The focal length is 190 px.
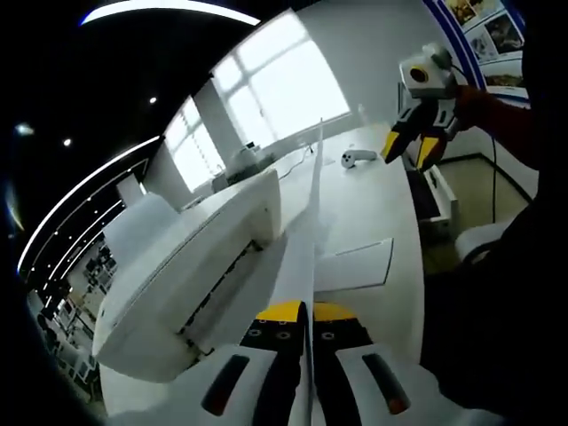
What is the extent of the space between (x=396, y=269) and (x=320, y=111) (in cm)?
238.7

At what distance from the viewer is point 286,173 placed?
1023mm

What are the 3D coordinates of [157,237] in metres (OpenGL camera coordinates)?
(-0.352, -0.056, -0.361)

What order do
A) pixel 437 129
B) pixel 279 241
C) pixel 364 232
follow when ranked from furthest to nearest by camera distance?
pixel 279 241 → pixel 364 232 → pixel 437 129

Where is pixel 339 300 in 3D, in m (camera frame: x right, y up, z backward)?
(0.048, -0.105, -0.210)

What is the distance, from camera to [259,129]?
2.585m

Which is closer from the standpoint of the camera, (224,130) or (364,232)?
(364,232)

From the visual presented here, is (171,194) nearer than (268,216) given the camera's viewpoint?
No

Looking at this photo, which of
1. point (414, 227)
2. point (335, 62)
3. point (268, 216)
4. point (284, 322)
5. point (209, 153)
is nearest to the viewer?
point (284, 322)

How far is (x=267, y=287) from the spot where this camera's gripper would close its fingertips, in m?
0.148

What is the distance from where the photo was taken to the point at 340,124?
212.2 cm

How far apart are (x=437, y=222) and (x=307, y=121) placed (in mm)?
2323

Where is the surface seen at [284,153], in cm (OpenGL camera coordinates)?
(-23.4, 90.0, -263.0)

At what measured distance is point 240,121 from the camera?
2.606m

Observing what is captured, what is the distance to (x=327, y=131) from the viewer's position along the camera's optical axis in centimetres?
224.2

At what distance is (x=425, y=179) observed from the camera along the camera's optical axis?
1.659 feet

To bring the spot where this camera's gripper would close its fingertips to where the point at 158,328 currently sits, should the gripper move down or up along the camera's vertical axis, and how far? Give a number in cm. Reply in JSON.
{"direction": "down", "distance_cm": 7.7}

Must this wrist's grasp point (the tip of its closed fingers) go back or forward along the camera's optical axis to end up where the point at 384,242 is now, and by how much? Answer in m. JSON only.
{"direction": "forward", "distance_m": 0.060}

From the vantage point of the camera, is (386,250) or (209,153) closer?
(386,250)

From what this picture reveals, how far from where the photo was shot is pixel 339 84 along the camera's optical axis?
71.64 inches

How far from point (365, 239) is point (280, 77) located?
101.97 inches

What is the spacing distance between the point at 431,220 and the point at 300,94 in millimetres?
2366

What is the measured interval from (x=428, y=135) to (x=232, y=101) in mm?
3090

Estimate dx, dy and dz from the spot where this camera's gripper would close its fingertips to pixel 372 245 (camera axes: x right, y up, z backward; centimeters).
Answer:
(8.2, 1.7, -7.0)

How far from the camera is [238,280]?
29.9 centimetres

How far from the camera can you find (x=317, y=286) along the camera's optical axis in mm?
194

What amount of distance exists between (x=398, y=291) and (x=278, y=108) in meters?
2.671
